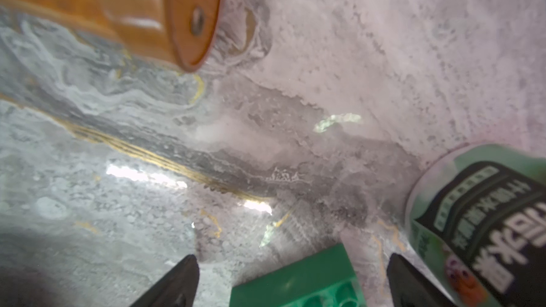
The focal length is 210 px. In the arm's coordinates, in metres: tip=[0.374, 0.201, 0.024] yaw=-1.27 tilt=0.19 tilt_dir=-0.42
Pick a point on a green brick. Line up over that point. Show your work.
Green brick: at (299, 294)
Spot straight below the gripper: (290, 249)
Offset right in the image ≈ 0.002 m
Offset up in the image ≈ -0.011 m
Image right, in the arm's axes = (cos(yaw), sin(yaw)) = (cos(-1.27), sin(-1.27)) = (0.296, -0.955)
Image up, in the arm's axes = (-sin(yaw), cos(yaw)) = (0.955, 0.296)
Move = offset right · image right + offset up · image up = 0.002 · (0.296, -0.955) + (-0.011) · (0.955, 0.296) = (-0.010, -0.005) m
Target = tip + move = (0.374, 0.201) + (-0.010, -0.005) = (0.364, 0.196) m
Length of the move = √((-0.010)² + (-0.005)²) = 0.011 m
Lined up before moving (within 0.02 m)? 0.011 < 0.02, so yes
